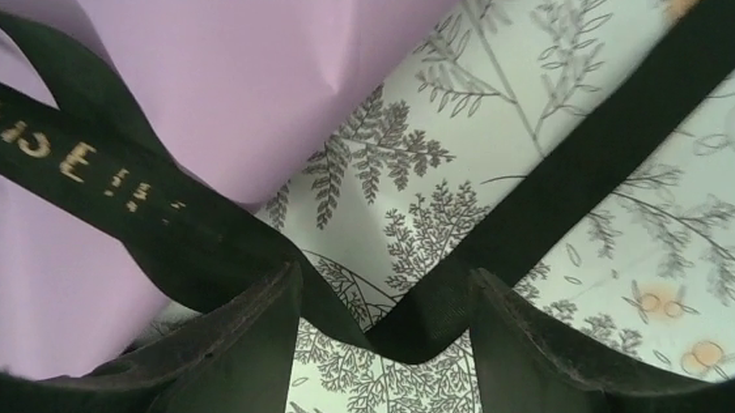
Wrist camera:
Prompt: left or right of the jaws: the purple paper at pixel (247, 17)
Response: Left

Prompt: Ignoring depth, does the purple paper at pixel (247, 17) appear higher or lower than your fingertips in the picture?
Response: Higher

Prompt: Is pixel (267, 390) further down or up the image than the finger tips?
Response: Down

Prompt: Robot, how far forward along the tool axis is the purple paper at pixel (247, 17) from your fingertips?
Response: Around 3.7cm

